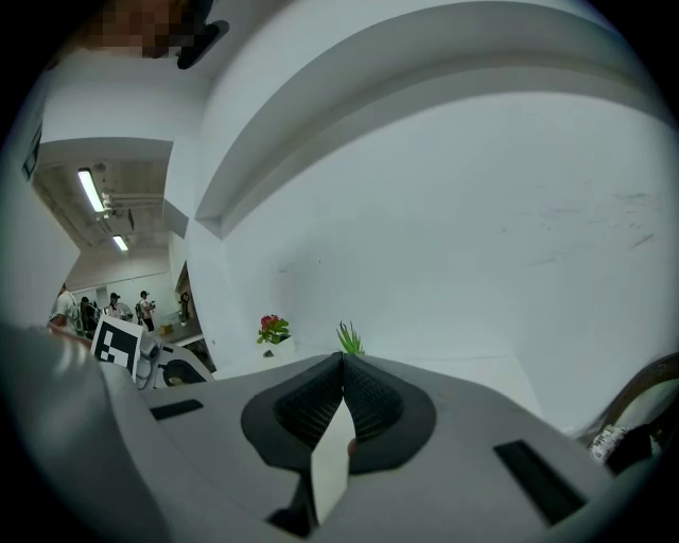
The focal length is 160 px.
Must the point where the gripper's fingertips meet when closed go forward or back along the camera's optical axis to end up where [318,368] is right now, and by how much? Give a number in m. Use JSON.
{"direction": "back", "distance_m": 0.021}

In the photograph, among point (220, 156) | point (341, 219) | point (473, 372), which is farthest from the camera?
point (220, 156)

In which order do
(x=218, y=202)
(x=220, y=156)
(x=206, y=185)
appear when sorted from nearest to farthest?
(x=220, y=156) < (x=206, y=185) < (x=218, y=202)

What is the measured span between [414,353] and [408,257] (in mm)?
233

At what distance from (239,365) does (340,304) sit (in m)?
0.431

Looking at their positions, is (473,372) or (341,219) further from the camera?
(341,219)

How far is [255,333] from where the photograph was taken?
0.778 meters

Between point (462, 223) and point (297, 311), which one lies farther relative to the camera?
point (297, 311)

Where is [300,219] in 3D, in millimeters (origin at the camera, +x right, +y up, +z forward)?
(-128, 172, 483)

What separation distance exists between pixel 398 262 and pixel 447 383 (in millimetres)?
305

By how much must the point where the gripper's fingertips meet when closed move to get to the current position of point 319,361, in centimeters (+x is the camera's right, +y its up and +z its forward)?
(-0.7, -0.3, -1.2)

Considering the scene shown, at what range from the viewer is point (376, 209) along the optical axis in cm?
35.5

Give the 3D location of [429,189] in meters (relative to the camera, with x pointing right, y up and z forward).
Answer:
(0.183, 0.176, 0.288)

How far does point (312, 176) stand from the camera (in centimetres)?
43.9

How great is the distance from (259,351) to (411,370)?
65.3 centimetres

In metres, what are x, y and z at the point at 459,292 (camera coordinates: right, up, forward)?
(0.242, -0.038, 0.283)

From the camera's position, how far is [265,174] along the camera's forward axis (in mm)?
560

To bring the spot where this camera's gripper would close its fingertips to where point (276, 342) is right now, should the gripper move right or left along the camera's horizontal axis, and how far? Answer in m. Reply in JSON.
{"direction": "left", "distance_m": 0.194}

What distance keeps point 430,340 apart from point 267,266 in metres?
0.603

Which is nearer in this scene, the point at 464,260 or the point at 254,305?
the point at 464,260

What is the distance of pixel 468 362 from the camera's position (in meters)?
0.266

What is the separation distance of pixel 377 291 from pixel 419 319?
0.119m

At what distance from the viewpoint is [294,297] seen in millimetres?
544

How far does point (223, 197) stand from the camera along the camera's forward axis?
68.8 centimetres

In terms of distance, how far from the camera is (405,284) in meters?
0.342

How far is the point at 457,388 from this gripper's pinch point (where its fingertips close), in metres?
0.080

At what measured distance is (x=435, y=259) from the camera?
0.303m
